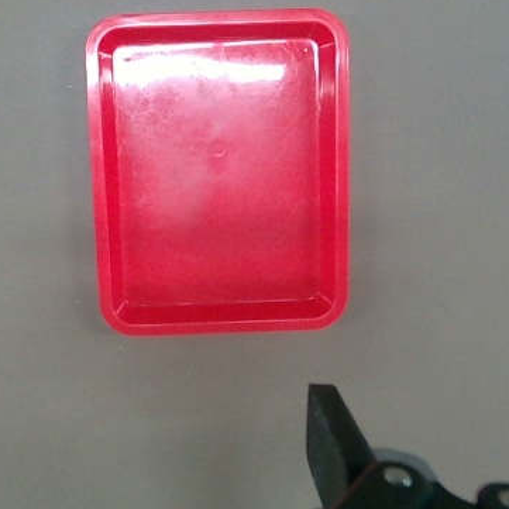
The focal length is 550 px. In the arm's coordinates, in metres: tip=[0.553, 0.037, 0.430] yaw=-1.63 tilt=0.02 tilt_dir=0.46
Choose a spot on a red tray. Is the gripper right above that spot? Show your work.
Red tray: at (217, 110)
Going straight down, the gripper lands at: (178, 212)
Offset right in the image: about 0.044 m
Offset up in the image: about 0.109 m
Image right, in the arm's axes = (cos(yaw), sin(yaw)) = (cos(-1.63), sin(-1.63)) = (-0.059, -0.998)
Image up, in the arm's axes = (-sin(yaw), cos(yaw)) = (0.998, -0.059)
Move = offset right * image right + offset up * image up = 0.044 * (-0.059, -0.998) + 0.109 * (0.998, -0.059) = (0.106, -0.050) m
New position = tip + move = (0.553, 0.037) + (0.106, -0.050) = (0.659, -0.013) m
Distance to move = sqrt(0.106^2 + (-0.050)^2) = 0.117 m
Lined up (within 0.02 m)? 0.117 >= 0.02, so no
